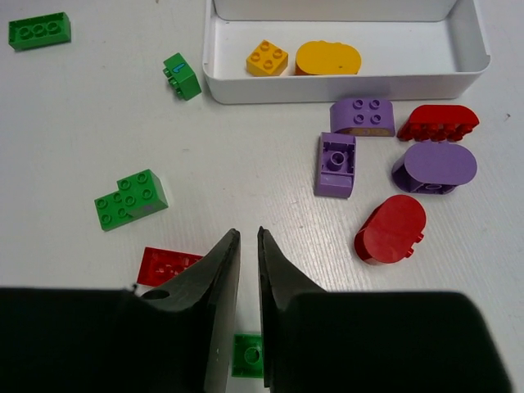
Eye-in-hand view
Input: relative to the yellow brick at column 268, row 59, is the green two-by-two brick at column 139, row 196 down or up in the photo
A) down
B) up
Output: A
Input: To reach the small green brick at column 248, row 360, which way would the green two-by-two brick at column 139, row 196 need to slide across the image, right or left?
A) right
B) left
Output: A
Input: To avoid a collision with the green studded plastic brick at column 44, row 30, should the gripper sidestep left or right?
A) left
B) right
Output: B
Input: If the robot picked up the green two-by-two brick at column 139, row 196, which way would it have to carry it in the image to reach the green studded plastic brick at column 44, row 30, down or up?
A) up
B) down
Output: A
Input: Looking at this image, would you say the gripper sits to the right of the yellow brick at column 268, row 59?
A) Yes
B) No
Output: B
